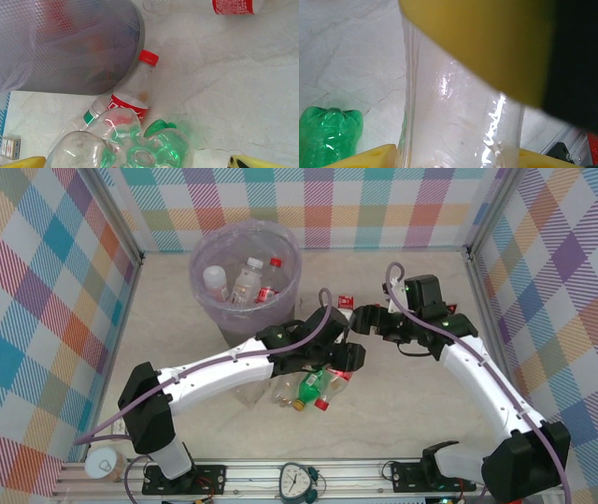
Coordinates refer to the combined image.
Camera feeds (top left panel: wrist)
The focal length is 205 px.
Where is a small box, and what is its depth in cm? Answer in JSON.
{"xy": [10, 147], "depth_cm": 59.1}
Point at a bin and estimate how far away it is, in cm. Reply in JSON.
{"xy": [65, 27], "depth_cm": 25.7}
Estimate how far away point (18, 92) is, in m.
0.648
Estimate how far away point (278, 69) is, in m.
0.242
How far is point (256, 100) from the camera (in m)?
0.251
